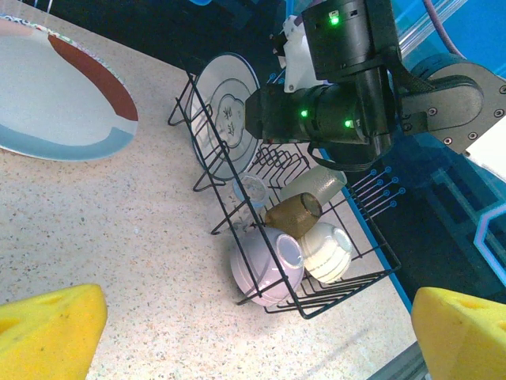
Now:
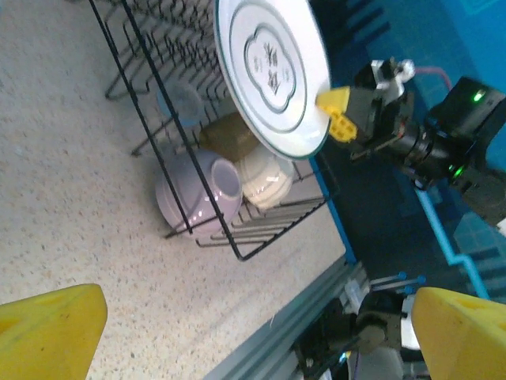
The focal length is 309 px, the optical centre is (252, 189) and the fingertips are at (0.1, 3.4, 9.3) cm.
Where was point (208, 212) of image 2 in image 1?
[274, 278]
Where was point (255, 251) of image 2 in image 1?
[318, 311]
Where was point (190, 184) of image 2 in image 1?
[258, 255]
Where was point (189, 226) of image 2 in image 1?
[258, 290]
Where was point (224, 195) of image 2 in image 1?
[287, 264]
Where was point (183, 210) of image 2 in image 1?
[253, 276]
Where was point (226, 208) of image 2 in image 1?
[290, 275]
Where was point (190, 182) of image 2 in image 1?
[258, 253]
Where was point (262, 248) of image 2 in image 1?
[324, 309]
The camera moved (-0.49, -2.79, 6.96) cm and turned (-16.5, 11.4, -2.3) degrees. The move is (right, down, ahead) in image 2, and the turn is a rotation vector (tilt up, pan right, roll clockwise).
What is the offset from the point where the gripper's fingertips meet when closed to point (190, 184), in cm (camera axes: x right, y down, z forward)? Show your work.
Same point in image 1: (258, 255)
Lens distortion: small
Corrected for the turn = (258, 255) rotated by (16.5, -11.4, 2.3) degrees = (195, 164)
Parallax in y = 164 - 184 = -20 px
Pixels from centre = 164 - 189 = -25 px
Depth = (focal length × move down - pixels from centre × move ahead) / parallax = (309 × (-2.79) - (-25) × 6.96) / (-20) = (-862.11 - (-174)) / (-20) = -688.11 / (-20) = 34.4 cm
Right of the camera = (x - centre x) × depth / focal length = (190 - 252) × 34.4 / 309 = -6.9 cm
Down from the camera = (y - centre y) × depth / focal length = (184 - 189) × 34.4 / 309 = -0.6 cm
Offset = (right, down, depth) - fingertips = (-6.9, -0.6, 34.4) - (0.1, 3.4, 9.3) = (-7.0, -4.0, 25.1) cm
Would the fingertips close on that exact spot? no
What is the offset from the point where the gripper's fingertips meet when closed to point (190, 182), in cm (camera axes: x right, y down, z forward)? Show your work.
Same point in image 1: (258, 253)
Lens distortion: small
Corrected for the turn = (258, 253) rotated by (16.5, -11.4, 2.3) degrees = (195, 162)
Parallax in y = 162 - 182 = -20 px
Pixels from centre = 162 - 189 = -27 px
Depth = (focal length × move down - pixels from centre × move ahead) / parallax = (309 × (-2.79) - (-27) × 6.96) / (-20) = (-862.11 - (-187.92)) / (-20) = -674.19 / (-20) = 33.7 cm
Right of the camera = (x - centre x) × depth / focal length = (190 - 252) × 33.7 / 309 = -6.8 cm
Down from the camera = (y - centre y) × depth / focal length = (182 - 189) × 33.7 / 309 = -0.8 cm
Offset = (right, down, depth) - fingertips = (-6.8, -0.8, 33.7) - (0.1, 3.4, 9.3) = (-6.9, -4.2, 24.4) cm
Would the fingertips close on that exact spot? no
